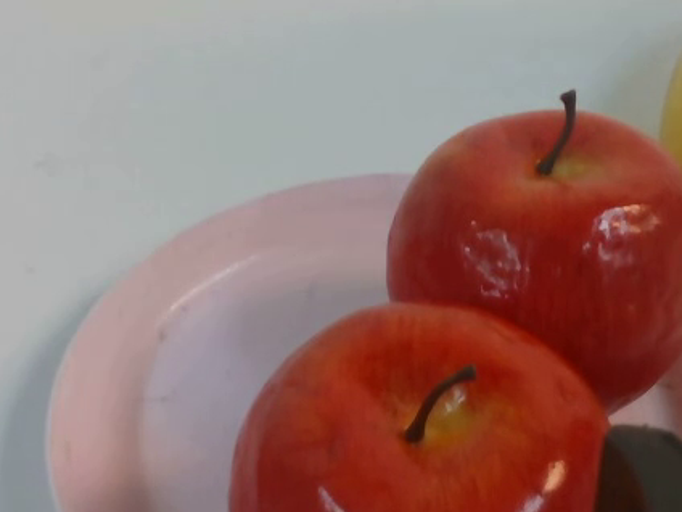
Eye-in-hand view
### Range to point (345, 488)? In inches, please.
Approximately 6.7 inches

### Would you say point (406, 219) is behind point (365, 396), depth-wise, from the camera's view?
Yes

### Tell me the distance from the viewpoint to point (505, 189). In inches, please.
Approximately 9.1 inches

### How far is it from point (505, 189) over to point (345, 488)? In inches, please.
Approximately 3.6 inches

